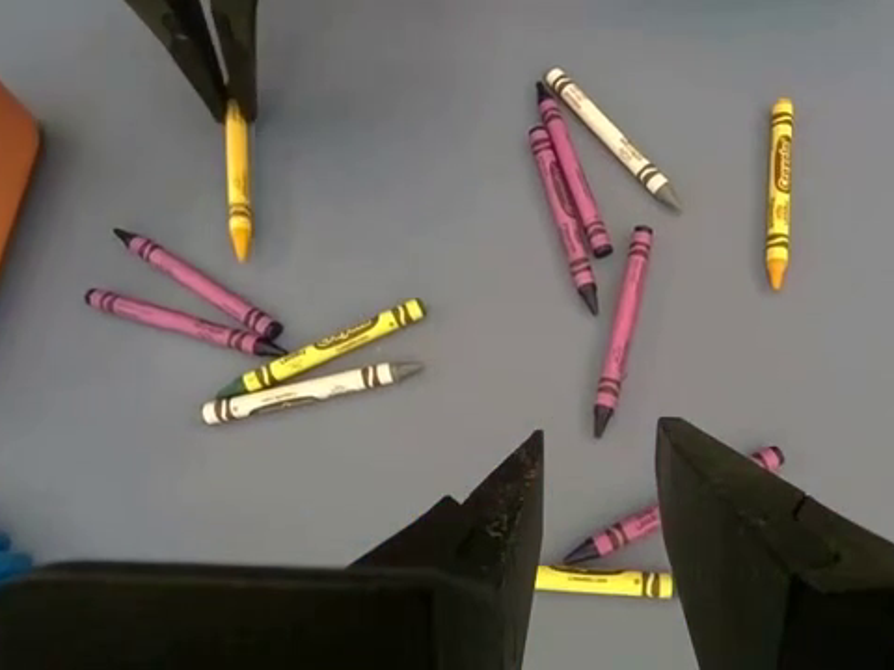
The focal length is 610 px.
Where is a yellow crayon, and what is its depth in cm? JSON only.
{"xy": [777, 241], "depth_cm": 25.2}
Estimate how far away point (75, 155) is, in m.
0.282
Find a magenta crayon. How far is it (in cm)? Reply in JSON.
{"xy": [550, 110], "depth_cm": 27.5}
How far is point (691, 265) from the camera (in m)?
0.260
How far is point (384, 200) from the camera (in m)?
0.272
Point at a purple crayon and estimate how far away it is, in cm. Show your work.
Position in the image: (107, 300)
Edges: (85, 295), (284, 353)
Apparent size = √((284 - 85)² + (353 - 295)²) = 207 px
Actual size ≈ 9.1 cm
Distance = focal length × actual size / apparent size = 610 × 9.1 / 207 = 26.8 cm
